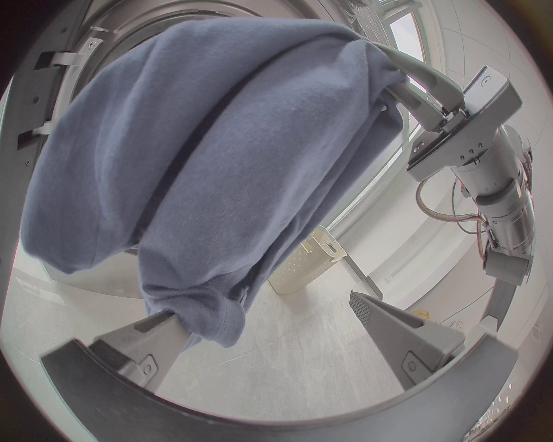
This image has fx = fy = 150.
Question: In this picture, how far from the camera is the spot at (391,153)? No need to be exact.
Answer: Around 1699 millimeters

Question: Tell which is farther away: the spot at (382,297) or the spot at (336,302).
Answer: The spot at (382,297)

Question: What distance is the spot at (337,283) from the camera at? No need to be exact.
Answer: Around 1348 millimeters

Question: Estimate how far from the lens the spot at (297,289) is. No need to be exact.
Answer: Around 854 millimeters

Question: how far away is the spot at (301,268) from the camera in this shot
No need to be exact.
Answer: Around 658 millimeters

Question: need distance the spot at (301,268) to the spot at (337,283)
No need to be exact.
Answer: Around 934 millimeters

